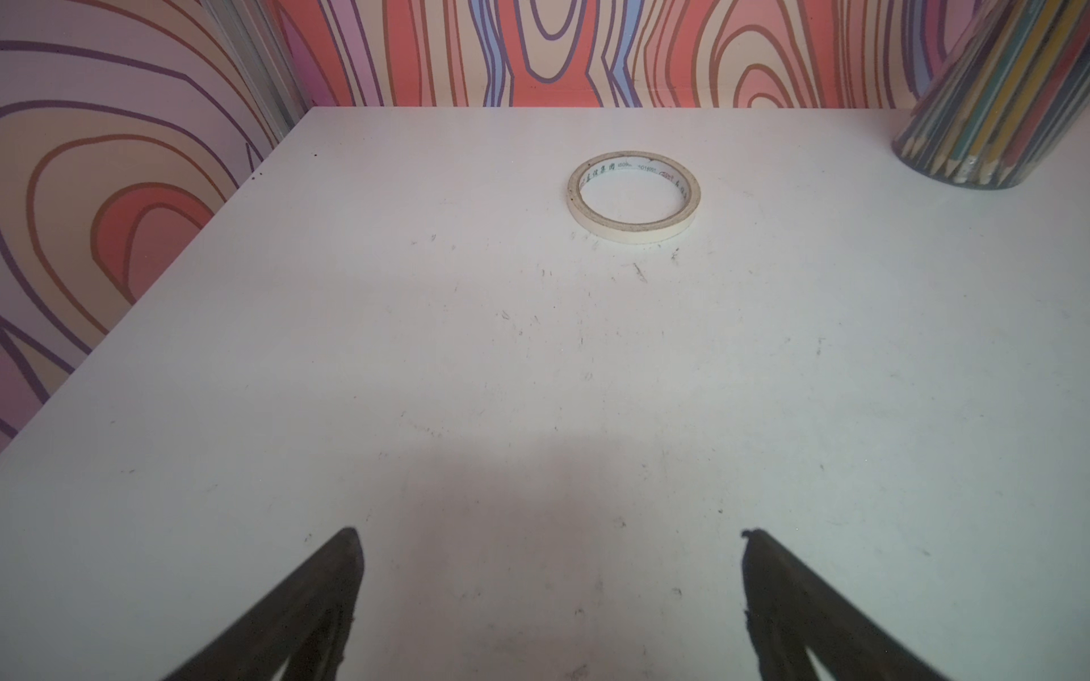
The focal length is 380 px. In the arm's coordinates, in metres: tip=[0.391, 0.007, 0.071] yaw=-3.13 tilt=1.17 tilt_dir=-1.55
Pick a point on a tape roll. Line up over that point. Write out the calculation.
Tape roll: pixel (630, 232)
Spot straight below the gripper: (548, 591)
Gap right in the image ≈ 0.053 m
Gap up in the image ≈ 0.179 m
Image right, in the arm's axes = (cos(yaw), sin(yaw)) = (cos(-3.13), sin(-3.13)) = (-1.000, -0.012)
Image up, in the arm's axes = (-sin(yaw), cos(yaw)) = (0.012, -1.000)
Move = gap right * image right + gap up * image up = 0.053 * (-1.000, -0.012) + 0.179 * (0.012, -1.000) = (-0.051, -0.180) m
New position = tip + move = (0.391, 0.007) + (-0.051, -0.180) = (0.340, -0.173) m
Length of the move = sqrt((-0.051)^2 + (-0.180)^2) = 0.187 m
Lined up before moving (within 0.02 m)? 0.187 >= 0.02, so no
